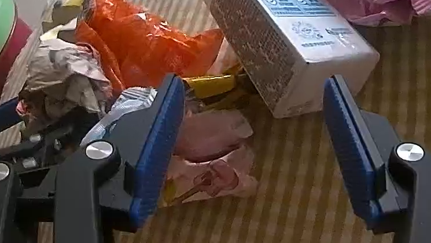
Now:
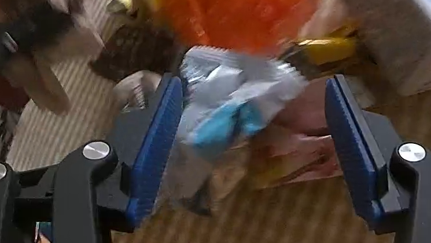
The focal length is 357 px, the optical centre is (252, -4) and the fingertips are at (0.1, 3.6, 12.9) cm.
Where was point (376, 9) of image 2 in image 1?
[250, 43]
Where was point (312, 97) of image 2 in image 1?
[205, 126]
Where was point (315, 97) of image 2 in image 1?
[208, 125]
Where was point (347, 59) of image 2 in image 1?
[232, 91]
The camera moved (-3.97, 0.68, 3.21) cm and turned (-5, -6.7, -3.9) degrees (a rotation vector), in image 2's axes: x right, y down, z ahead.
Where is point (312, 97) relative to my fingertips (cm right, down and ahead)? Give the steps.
Same point in image 1: (205, 126)
Lens distortion: too large to triangulate
Estimated depth: about 15.1 cm
Right of the camera: about 2.7 cm
Down from the camera: about 4.4 cm
Offset = (right, down, depth) - fingertips = (2.7, 4.4, 15.1) - (0.1, 3.6, 12.9) = (2.6, 0.8, 2.2) cm
Is that point where the fingertips would close? no
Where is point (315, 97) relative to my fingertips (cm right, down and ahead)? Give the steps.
Same point in image 1: (208, 125)
Lens distortion: too large to triangulate
Estimated depth: about 15.1 cm
Right of the camera: about 2.8 cm
Down from the camera: about 4.4 cm
Offset = (right, down, depth) - fingertips = (2.8, 4.4, 15.1) - (0.1, 3.6, 12.9) = (2.7, 0.8, 2.2) cm
Is that point where the fingertips would close? no
